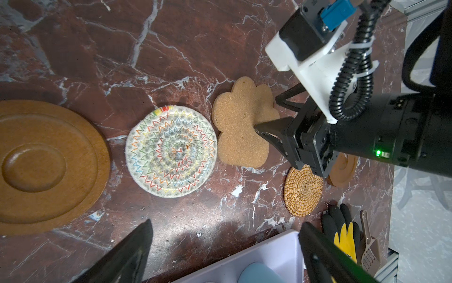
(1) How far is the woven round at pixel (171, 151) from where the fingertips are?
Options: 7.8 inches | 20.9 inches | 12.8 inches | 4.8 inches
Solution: 4.8 inches
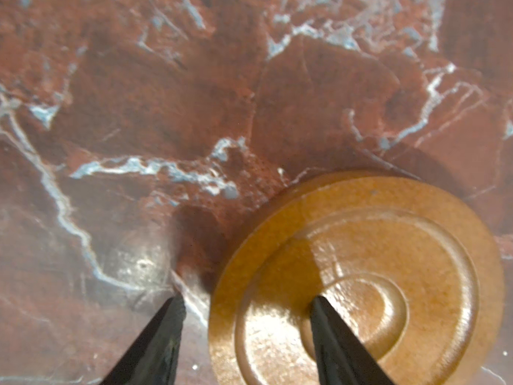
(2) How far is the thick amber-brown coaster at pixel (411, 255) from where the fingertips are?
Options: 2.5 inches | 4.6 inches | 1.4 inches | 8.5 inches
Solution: 2.5 inches
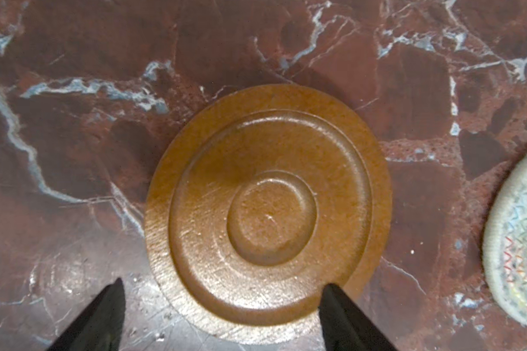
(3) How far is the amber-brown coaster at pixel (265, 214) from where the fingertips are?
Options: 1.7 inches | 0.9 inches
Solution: 1.7 inches
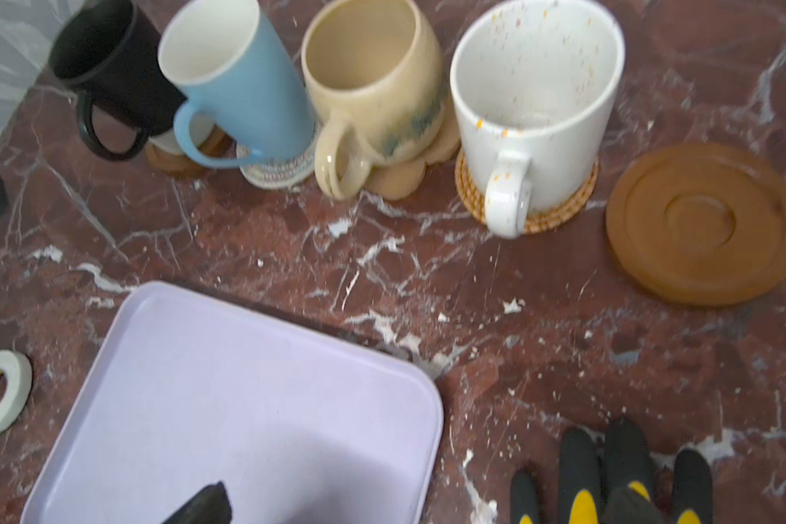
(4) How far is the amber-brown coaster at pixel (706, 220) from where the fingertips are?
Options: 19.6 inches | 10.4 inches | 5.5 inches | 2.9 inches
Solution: 10.4 inches
